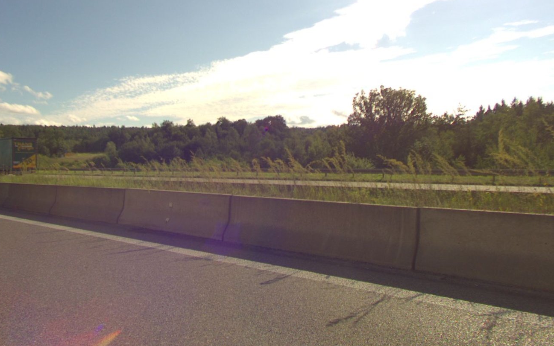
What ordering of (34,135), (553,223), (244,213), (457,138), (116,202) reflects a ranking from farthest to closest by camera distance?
(457,138), (34,135), (116,202), (244,213), (553,223)

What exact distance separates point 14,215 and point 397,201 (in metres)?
10.6

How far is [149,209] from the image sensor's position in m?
9.57

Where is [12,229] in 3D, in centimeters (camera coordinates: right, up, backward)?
(-605, -127, -927)

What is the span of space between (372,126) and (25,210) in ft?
189

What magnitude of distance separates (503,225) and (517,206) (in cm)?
75

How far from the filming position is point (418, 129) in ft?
233

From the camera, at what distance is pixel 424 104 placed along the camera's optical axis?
7082 centimetres

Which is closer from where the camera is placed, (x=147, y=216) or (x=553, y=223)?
(x=553, y=223)

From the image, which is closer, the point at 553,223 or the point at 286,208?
the point at 553,223

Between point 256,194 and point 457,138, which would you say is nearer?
point 256,194

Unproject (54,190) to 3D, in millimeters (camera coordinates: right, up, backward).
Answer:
(-6652, -533, -12211)

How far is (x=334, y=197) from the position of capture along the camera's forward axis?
7.35m

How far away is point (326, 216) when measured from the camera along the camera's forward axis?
274 inches

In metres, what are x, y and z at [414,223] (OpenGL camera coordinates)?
(1.88, -0.67, -6.16)

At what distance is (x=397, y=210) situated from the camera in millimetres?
6365

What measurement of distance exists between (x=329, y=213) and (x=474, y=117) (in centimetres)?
7412

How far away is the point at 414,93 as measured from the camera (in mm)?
67962

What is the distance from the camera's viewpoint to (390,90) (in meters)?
66.5

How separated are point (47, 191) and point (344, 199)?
9672 mm

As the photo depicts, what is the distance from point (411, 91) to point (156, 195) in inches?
2535

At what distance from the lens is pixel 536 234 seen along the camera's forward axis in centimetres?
542

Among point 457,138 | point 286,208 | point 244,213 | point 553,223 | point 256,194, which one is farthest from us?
point 457,138
